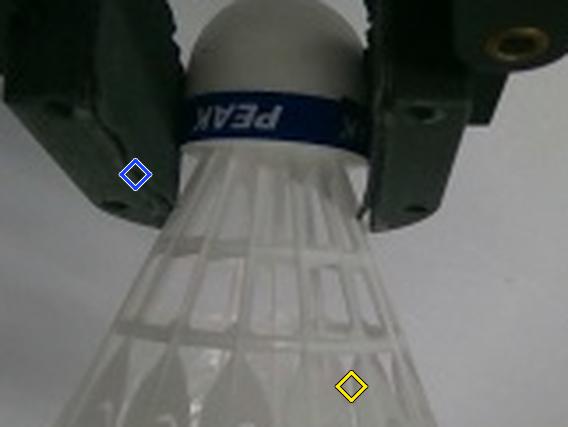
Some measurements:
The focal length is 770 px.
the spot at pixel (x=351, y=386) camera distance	7.2 centimetres
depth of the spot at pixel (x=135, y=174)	8.2 centimetres
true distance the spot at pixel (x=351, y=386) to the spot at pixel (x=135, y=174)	3.1 centimetres
